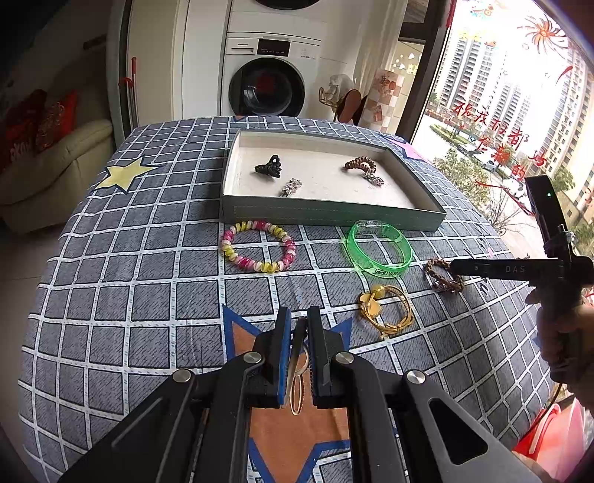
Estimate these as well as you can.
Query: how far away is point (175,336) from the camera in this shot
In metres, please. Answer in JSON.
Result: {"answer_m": 0.149}
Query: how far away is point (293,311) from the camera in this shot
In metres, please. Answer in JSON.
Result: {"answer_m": 0.183}
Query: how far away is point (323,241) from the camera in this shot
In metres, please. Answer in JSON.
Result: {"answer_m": 0.239}
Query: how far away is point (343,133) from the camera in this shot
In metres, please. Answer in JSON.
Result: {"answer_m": 0.516}
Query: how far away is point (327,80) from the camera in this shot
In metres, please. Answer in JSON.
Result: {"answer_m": 1.204}
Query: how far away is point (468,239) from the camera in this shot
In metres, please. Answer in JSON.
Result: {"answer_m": 0.303}
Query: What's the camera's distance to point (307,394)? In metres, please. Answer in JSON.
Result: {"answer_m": 0.139}
